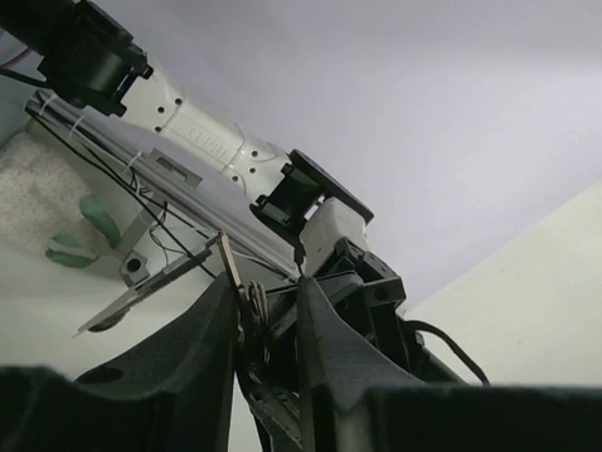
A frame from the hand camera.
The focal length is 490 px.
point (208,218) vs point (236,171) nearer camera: point (236,171)
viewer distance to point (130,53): 45.5 centimeters
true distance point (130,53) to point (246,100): 37.1 centimeters
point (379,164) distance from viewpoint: 88.8 centimeters
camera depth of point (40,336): 122.4 centimeters
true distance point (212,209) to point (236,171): 36.7 centimeters
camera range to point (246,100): 81.7 centimeters
